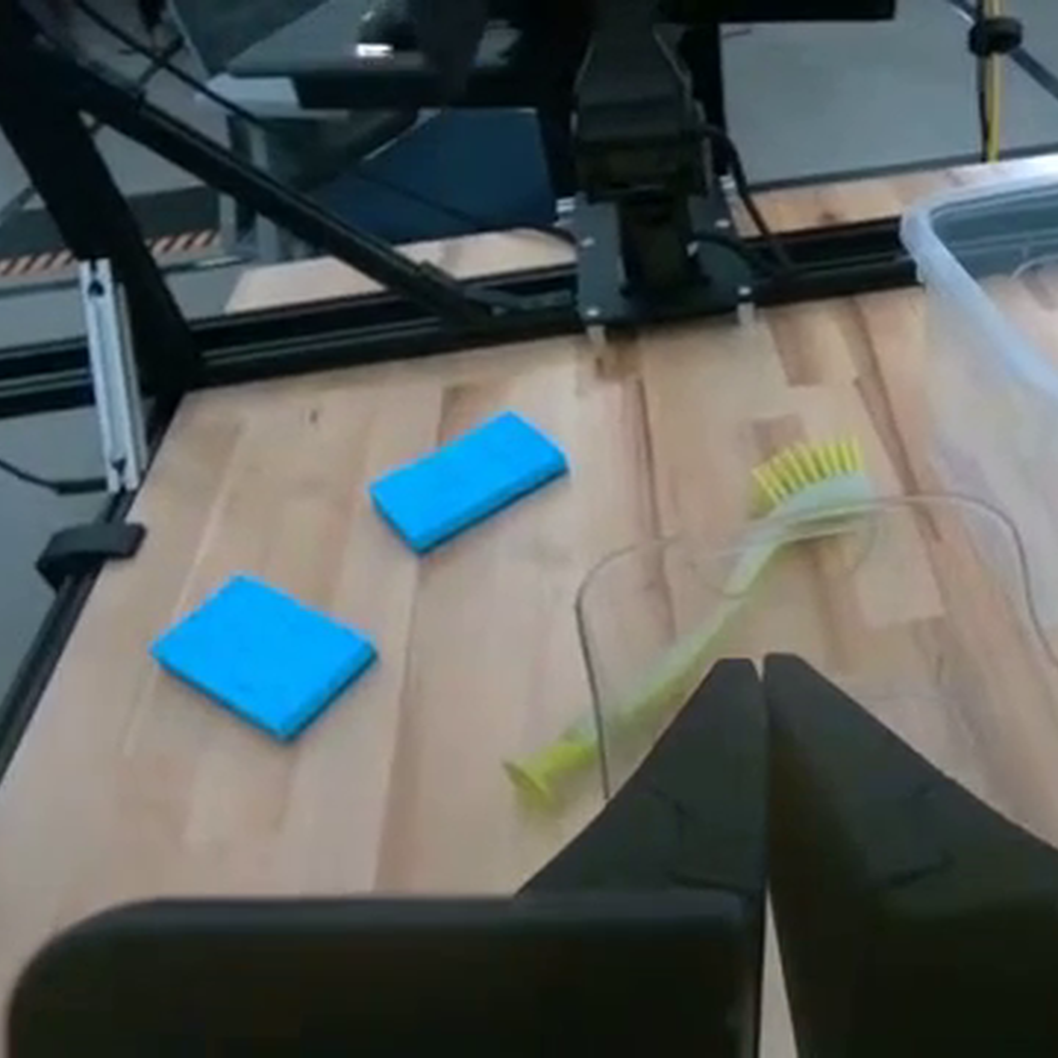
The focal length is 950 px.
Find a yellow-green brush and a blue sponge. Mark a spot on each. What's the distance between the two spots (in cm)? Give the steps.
Yellow-green brush: at (809, 480), depth ≈ 51.1 cm
Blue sponge: at (254, 648), depth ≈ 48.3 cm
Offset across the image ≈ 29.9 cm
Depth offset = 51.1 - 48.3 = 2.8 cm
Total distance = √(offset across the image² + depth offset²) = √(29.9² + 2.8²) = 30.0 cm
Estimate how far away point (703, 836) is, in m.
0.07
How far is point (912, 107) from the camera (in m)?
3.04
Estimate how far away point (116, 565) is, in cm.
56.3
